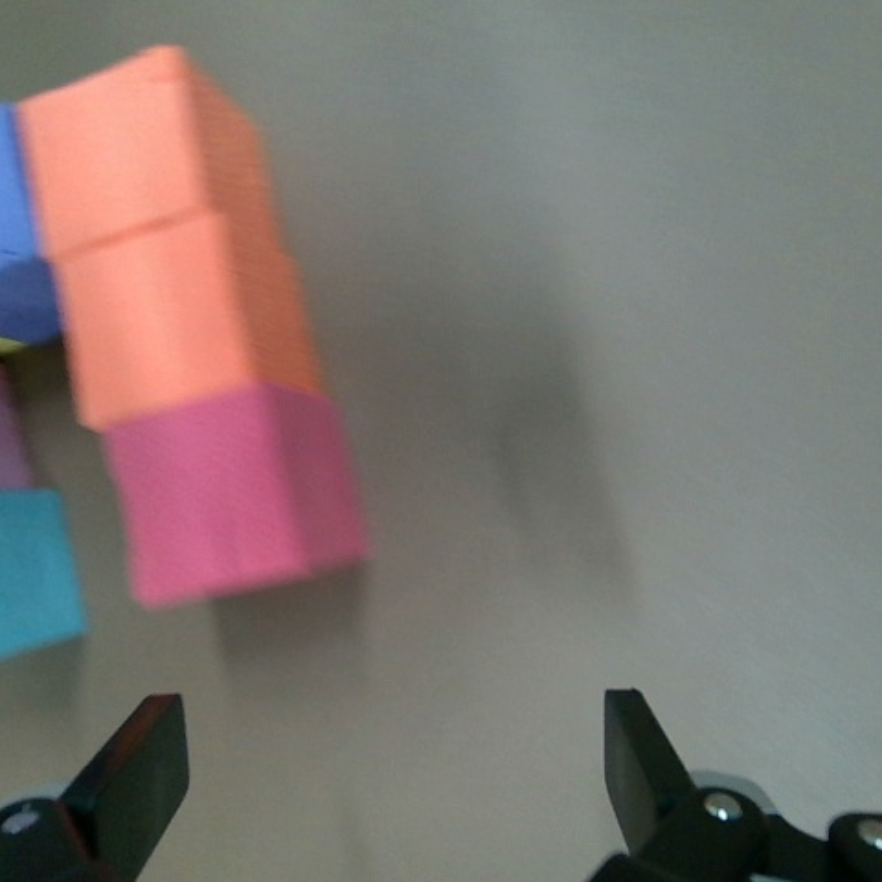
Q: From which side should air be blown at the orange block at x=184, y=313 to move it toward the photo's middle, left or right?
A: left
Q: If the photo were flipped upside down, which of the orange block at x=184, y=313 or the deep pink block at x=237, y=486 would end up nearer the top edge?
A: the deep pink block
